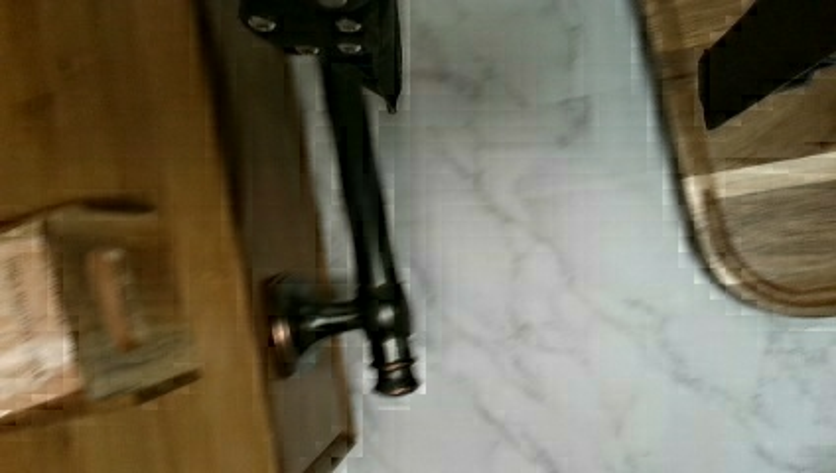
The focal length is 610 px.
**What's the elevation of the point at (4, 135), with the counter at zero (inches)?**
5.0

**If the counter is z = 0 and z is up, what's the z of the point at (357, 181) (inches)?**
3.2

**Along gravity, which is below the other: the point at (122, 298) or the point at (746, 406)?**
point at (746, 406)

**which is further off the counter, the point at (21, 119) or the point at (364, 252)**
point at (21, 119)

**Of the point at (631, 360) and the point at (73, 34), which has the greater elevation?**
point at (73, 34)

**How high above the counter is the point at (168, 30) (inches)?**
5.0

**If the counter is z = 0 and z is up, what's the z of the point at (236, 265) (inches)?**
5.0

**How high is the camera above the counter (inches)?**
14.8

